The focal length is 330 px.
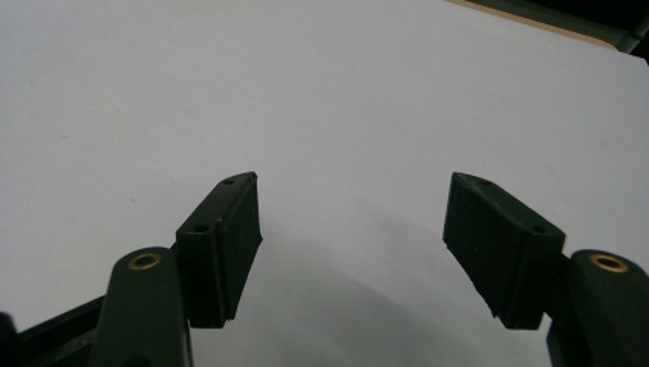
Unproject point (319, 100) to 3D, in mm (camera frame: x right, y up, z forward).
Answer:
(-3, 49, 195)

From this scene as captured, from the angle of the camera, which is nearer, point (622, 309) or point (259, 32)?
point (622, 309)

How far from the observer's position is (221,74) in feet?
0.658

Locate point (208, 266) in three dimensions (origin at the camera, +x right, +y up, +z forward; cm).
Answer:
(-2.3, -1.7, 6.7)

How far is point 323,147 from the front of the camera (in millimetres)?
169

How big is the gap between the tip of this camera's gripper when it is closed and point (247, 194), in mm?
39

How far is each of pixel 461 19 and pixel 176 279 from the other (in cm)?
34.0

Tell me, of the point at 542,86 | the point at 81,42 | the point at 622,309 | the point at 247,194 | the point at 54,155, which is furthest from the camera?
the point at 542,86

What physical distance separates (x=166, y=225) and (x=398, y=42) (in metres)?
0.218

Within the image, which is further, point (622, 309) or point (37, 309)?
point (37, 309)

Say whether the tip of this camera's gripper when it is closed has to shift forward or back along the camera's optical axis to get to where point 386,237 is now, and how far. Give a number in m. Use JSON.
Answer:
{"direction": "forward", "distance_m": 0.025}

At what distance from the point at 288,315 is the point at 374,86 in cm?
15.4

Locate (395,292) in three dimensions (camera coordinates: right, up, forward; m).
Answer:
(0.026, -0.040, 0.121)

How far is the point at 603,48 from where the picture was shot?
1.006 feet

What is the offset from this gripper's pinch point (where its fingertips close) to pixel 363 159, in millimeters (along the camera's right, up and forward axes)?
(11, 18, 53)

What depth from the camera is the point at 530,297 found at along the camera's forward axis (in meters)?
0.070

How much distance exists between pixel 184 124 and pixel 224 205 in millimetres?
108

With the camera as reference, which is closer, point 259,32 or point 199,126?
point 199,126

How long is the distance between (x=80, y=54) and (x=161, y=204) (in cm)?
13.3

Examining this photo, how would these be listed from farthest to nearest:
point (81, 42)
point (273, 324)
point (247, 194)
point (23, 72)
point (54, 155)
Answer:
1. point (81, 42)
2. point (23, 72)
3. point (54, 155)
4. point (273, 324)
5. point (247, 194)

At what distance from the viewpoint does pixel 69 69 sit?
186mm

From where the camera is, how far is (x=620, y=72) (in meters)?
0.275

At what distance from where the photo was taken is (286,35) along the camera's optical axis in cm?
24.3

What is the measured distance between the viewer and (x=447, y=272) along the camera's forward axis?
12.9cm

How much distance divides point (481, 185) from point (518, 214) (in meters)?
0.017

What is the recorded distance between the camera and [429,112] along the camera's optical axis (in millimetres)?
200

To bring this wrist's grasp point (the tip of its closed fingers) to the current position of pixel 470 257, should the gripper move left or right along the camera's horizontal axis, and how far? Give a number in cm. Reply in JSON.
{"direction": "right", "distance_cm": 3.0}
